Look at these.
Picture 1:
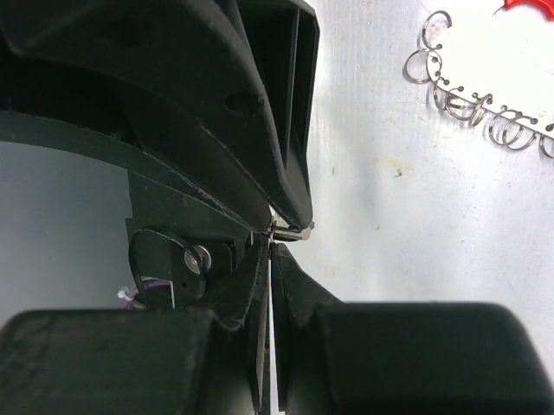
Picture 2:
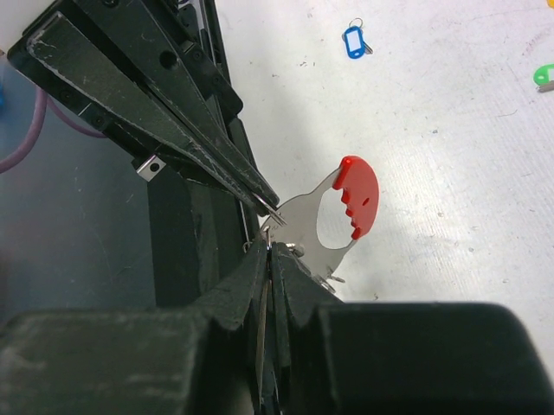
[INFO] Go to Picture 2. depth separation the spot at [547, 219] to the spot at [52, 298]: 0.196 metres.
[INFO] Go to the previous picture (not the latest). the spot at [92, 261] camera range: 0.394 metres.
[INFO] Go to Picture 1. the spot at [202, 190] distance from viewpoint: 0.112 metres.
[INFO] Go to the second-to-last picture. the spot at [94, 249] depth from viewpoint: 0.388 metres.
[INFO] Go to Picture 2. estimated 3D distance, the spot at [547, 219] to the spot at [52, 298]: 0.626 metres.
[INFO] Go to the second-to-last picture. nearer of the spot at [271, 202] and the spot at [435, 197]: The spot at [271, 202].
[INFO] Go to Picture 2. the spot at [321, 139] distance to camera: 0.417 metres.
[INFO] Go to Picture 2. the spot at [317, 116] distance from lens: 0.429 metres.
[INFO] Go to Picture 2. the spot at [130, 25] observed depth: 0.147 metres.
